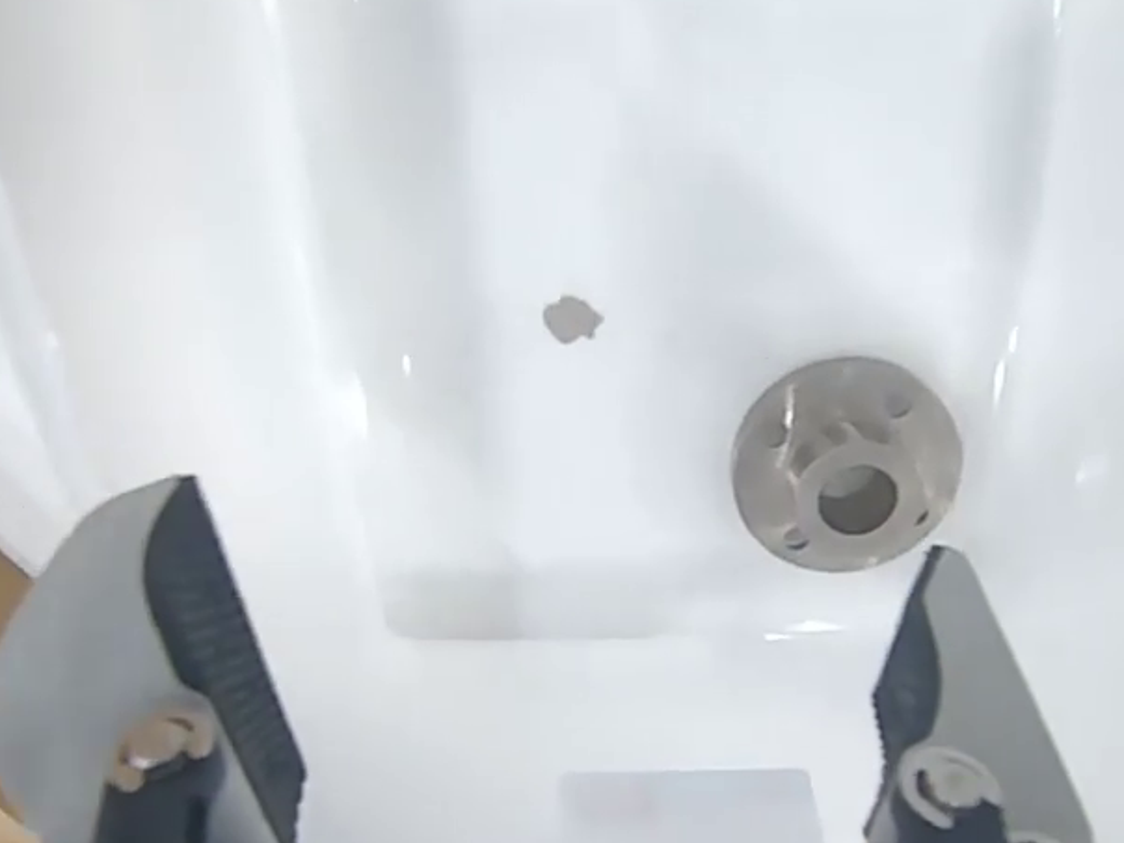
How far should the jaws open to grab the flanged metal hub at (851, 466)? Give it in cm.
5.3 cm

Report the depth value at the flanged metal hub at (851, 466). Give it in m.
0.208 m

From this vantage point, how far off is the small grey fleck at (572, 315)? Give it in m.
0.214 m

